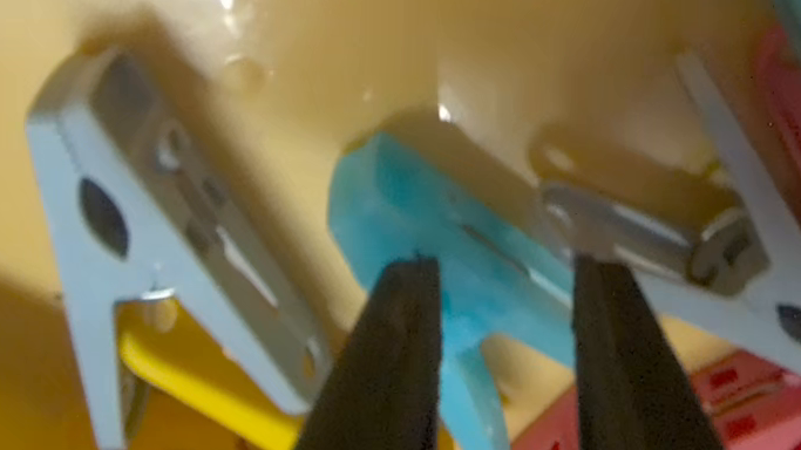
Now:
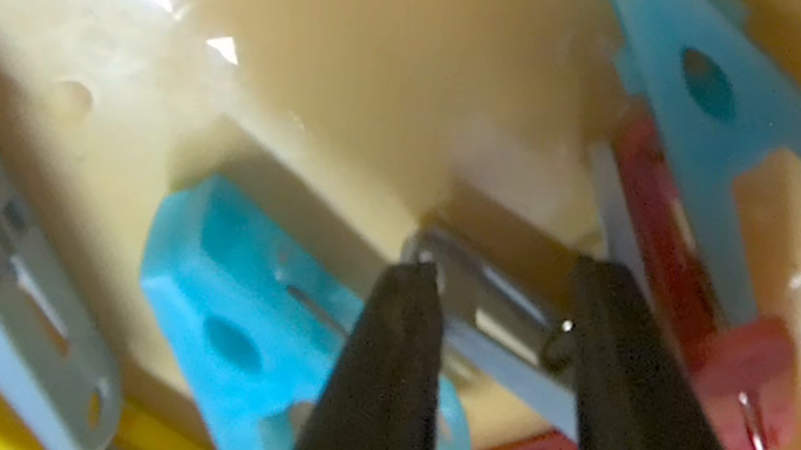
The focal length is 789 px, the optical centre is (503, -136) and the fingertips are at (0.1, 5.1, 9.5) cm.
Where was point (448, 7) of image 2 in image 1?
out of view
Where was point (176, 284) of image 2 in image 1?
[363, 237]
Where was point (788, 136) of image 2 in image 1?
out of view
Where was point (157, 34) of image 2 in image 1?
[309, 7]
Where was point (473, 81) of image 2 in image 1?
[603, 5]
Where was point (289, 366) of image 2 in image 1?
[475, 302]
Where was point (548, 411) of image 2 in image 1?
[719, 330]
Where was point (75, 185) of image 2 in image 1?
[259, 157]
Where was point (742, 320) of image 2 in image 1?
out of view
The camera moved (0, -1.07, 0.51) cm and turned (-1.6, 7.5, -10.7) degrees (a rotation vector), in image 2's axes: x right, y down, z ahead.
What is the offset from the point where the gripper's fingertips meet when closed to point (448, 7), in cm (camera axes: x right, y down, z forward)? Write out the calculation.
Same point in image 1: out of view, so can't triangulate
Depth by eye ≈ 9.5 cm
Right of the camera = (x - centre x) × depth / focal length = (448 - 503) × 9.5 / 789 = -0.7 cm
Down from the camera = (y - centre y) × depth / focal length = (7 - (-136)) × 9.5 / 789 = 1.7 cm
From the fingertips = (right, down, depth) - fingertips = (-0.7, 1.7, 9.5) - (0.1, 5.1, 9.5) = (-0.8, -3.4, 0.0) cm
Between the fingers? no
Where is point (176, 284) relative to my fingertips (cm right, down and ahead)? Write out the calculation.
Same point in image 1: (363, 237)
Lens distortion: small
Corrected for the turn = (363, 237) rotated by (1.6, -7.5, 10.7) degrees = (189, 181)
Shift in y = 181 - 284 = -103 px
Pixels from centre = 181 - (-136) = 317 px
Depth = (focal length × move down - pixels from centre × move ahead) / shift = (789 × (-1.07) - 317 × 0.51) / (-103) = (-844.23 - 161.67) / (-103) = -1005.9 / (-103) = 9.8 cm
Right of the camera ≈ -4.1 cm
Down from the camera ≈ 4.9 cm
From the fingertips = (right, down, depth) - fingertips = (-4.1, 4.9, 9.8) - (0.1, 5.1, 9.5) = (-4.2, -0.2, 0.3) cm
Between the fingers? maybe
